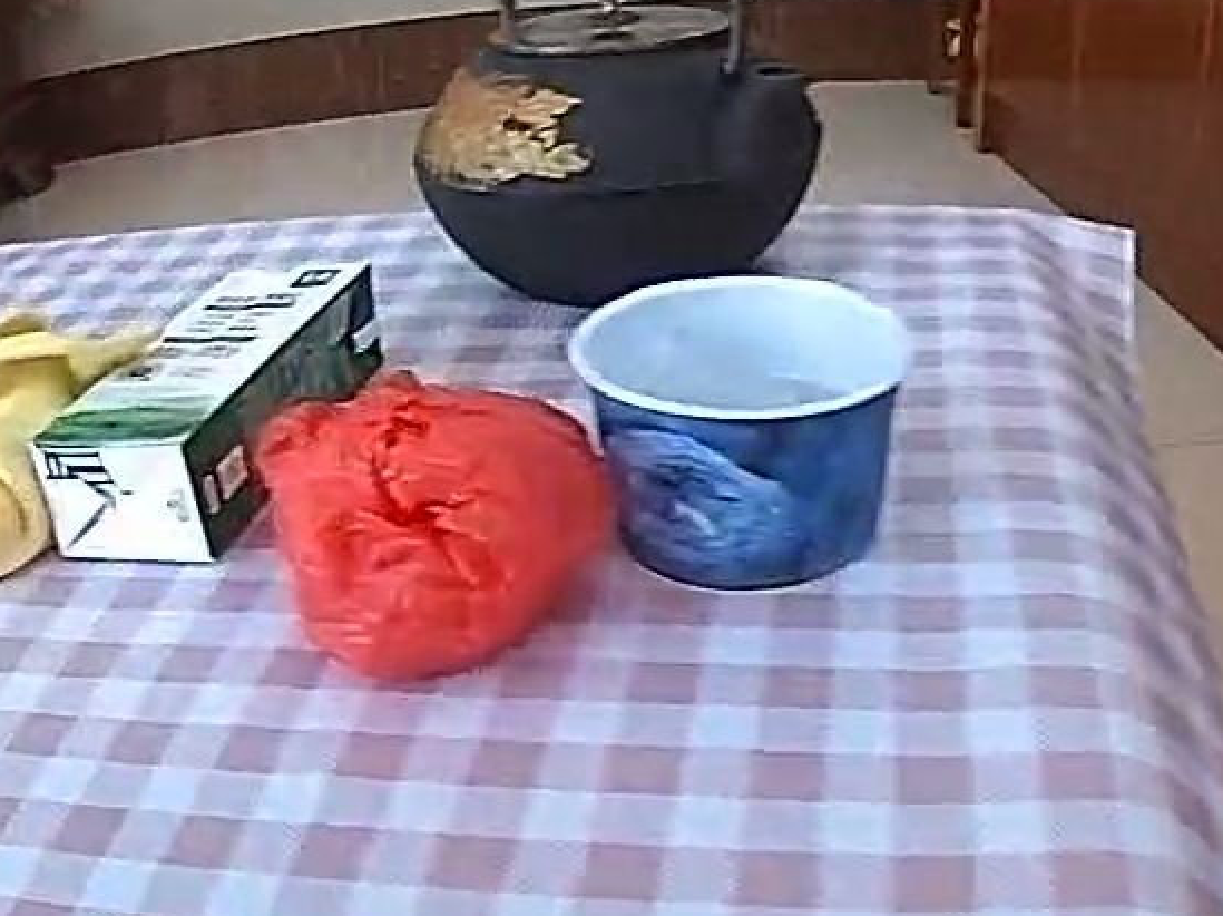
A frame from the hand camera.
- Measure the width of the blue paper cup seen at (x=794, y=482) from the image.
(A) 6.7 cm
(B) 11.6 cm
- A
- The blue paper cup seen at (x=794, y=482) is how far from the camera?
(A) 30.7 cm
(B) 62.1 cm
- A
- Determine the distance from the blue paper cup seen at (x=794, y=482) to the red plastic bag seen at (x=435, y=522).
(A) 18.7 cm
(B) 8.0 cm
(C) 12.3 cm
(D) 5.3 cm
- B
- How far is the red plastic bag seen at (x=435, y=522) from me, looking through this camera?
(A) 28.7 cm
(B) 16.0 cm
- A
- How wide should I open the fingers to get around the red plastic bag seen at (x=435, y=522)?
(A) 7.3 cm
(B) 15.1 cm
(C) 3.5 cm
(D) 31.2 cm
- A
